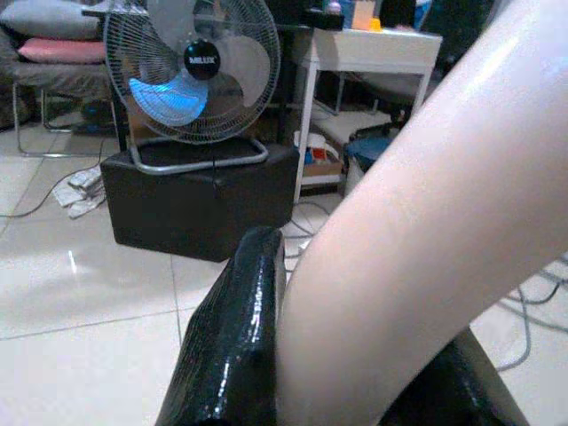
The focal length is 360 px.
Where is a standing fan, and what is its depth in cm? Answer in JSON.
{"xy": [192, 70], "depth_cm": 85.8}
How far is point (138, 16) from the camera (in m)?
0.814
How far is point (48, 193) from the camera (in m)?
1.322
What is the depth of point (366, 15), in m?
1.190
